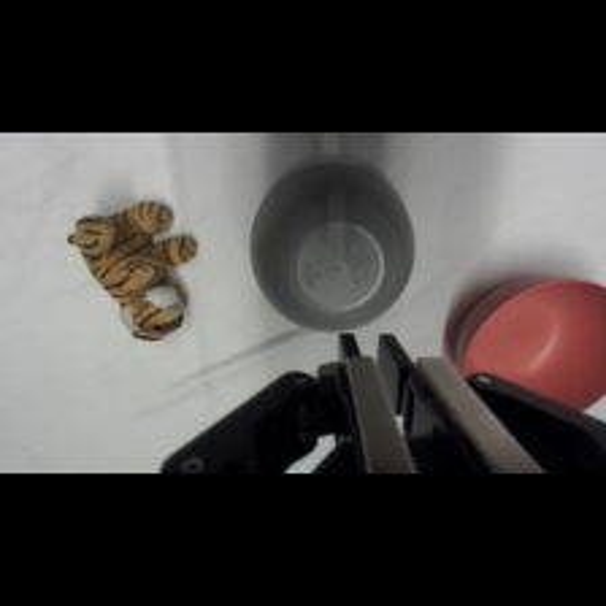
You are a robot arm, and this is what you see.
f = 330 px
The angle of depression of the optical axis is 69°.
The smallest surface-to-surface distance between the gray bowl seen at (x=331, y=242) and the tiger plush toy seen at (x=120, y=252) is 6.3 centimetres.
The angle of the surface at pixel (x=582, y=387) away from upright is 24°.
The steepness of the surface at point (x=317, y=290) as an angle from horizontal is 3°.
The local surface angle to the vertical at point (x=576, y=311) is 39°.
